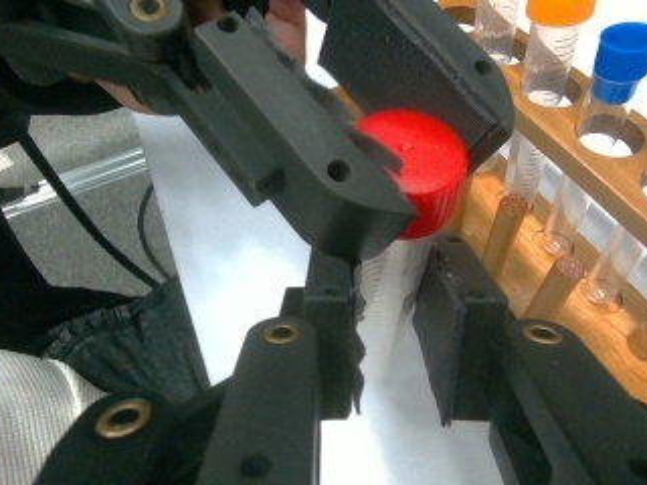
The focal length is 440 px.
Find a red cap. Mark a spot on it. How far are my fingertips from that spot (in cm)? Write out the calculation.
Where the fingertips would meet: pixel (377, 267), depth ≈ 11.2 cm
Red cap: pixel (417, 136), depth ≈ 7.2 cm
Forward = object depth - fingertip depth = 7.2 - 11.2 = -4.0 cm
Right of the fingertips ≈ 0.3 cm
Down from the fingertips ≈ -2.4 cm
Distance = sqrt(forward^2 + right^2 + down^2) = sqrt((-4.0)^2 + 0.3^2 + (-2.4)^2) = 4.7 cm
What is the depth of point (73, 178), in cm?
123.9
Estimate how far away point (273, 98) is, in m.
0.06
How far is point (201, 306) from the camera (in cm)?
22.7
